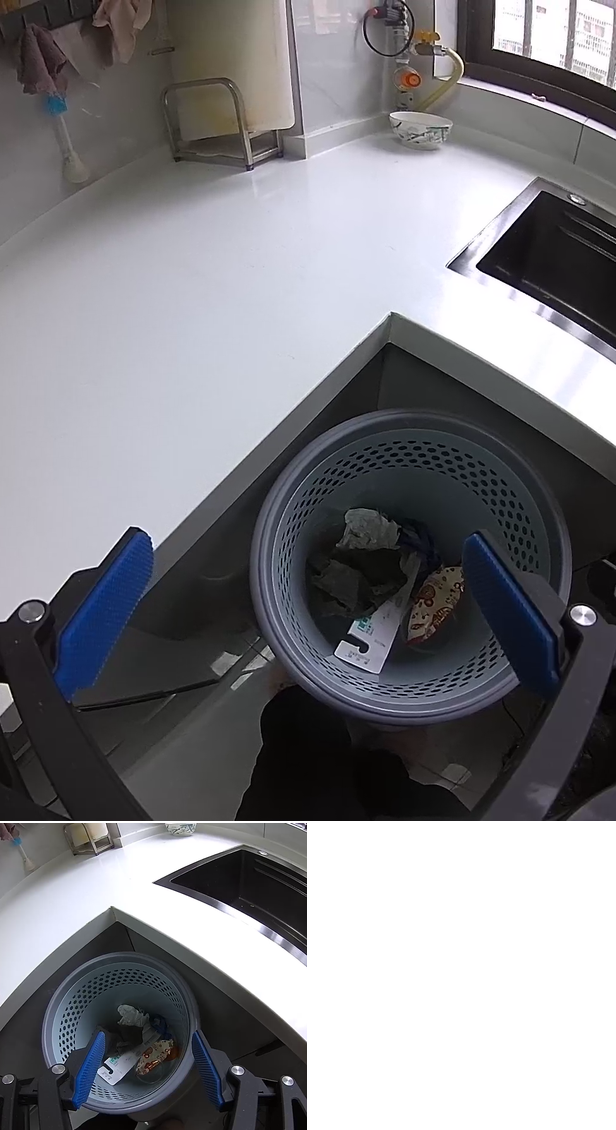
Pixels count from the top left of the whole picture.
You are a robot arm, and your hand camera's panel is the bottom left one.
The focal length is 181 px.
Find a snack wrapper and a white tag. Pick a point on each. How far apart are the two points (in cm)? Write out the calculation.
Snack wrapper: at (154, 1055), depth: about 37.5 cm
White tag: at (118, 1065), depth: about 37.3 cm
Difference in the image plane: about 8.4 cm
Depth difference = 37.5 - 37.3 = 0.2 cm
Straight-line distance = sqrt(difference in the image plane^2 + depth difference^2) = sqrt(8.4^2 + 0.2^2) = 8.4 cm
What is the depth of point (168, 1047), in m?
0.387
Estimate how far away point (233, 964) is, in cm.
19.0
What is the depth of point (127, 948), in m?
0.401
